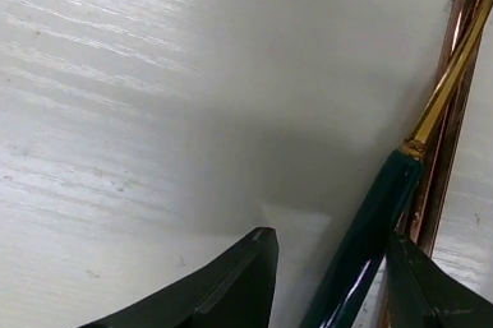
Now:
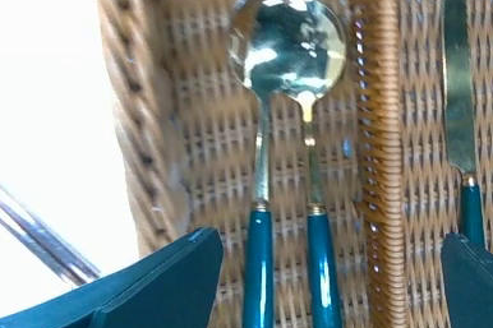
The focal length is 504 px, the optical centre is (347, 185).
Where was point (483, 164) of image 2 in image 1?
out of view
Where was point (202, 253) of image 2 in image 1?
on the gripper
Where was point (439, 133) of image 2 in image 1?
out of view
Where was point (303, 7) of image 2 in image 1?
out of view
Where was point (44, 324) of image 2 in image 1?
on the gripper
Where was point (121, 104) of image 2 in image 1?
out of view
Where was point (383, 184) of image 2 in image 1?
out of view
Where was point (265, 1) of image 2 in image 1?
out of view
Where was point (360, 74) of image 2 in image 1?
out of view
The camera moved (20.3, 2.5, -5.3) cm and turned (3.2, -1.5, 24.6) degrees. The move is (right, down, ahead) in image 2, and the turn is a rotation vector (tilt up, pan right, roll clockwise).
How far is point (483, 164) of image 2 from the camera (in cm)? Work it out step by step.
In image 1: out of view, so can't triangulate
Estimated depth ≈ 27.9 cm
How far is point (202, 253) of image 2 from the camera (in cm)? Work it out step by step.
In image 1: it moves with the camera, so can't triangulate
Estimated depth ≈ 13.5 cm
